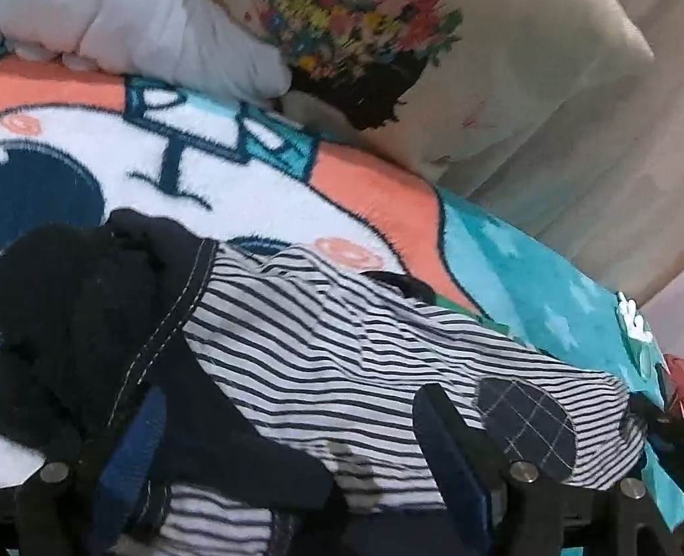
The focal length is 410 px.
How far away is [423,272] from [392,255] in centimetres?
2.8

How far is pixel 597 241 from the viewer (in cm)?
51.5

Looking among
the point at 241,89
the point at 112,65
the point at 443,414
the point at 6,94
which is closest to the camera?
the point at 443,414

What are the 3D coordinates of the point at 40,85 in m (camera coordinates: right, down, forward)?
(-0.225, -0.151, 0.222)

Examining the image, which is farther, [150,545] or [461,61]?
[461,61]

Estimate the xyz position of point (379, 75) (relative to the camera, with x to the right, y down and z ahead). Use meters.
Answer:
(0.032, -0.153, 0.281)

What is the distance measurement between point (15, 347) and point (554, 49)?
1.230 feet

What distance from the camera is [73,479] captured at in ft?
0.200

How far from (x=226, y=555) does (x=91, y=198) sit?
188 millimetres

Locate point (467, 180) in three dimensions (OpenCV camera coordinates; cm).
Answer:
(14.4, -11.0, 44.1)

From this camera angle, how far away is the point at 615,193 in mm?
445

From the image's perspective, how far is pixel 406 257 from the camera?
0.966ft

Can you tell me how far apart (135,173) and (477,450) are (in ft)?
0.748

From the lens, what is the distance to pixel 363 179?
0.332 metres

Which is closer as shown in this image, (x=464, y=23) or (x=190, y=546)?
(x=190, y=546)

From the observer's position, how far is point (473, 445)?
0.288 ft

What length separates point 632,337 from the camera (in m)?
0.492

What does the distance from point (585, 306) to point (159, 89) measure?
51.8 centimetres

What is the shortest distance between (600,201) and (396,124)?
32.8cm

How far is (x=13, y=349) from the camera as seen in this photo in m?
0.109

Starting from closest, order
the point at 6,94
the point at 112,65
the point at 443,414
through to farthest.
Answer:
1. the point at 443,414
2. the point at 6,94
3. the point at 112,65

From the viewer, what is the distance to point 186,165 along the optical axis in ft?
0.796
